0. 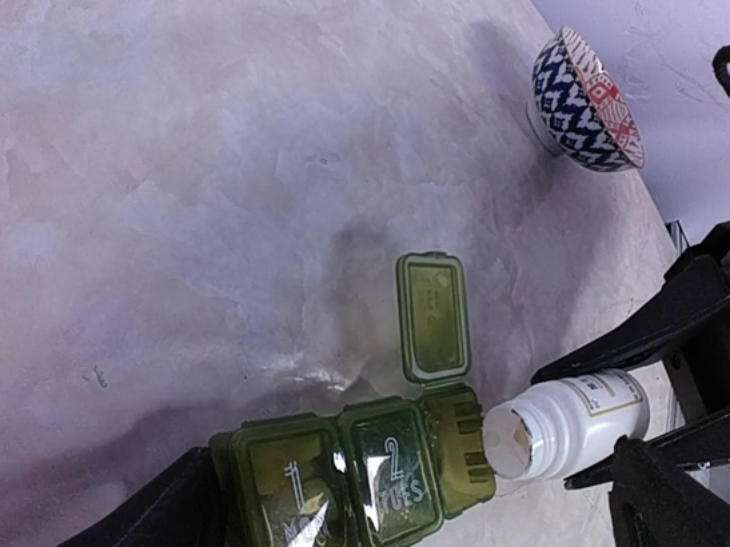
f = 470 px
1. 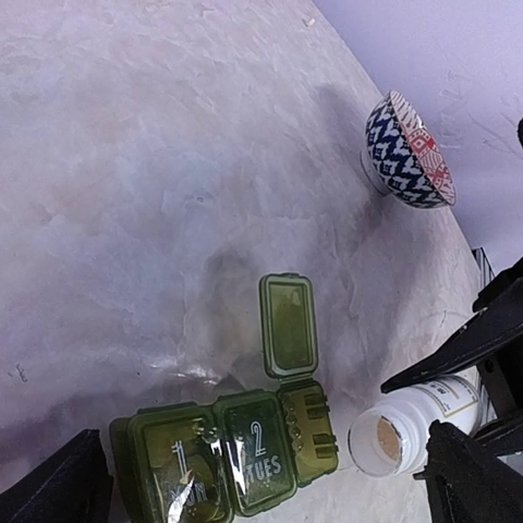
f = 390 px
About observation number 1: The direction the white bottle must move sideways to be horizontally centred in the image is left.
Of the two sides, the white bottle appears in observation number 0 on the right.
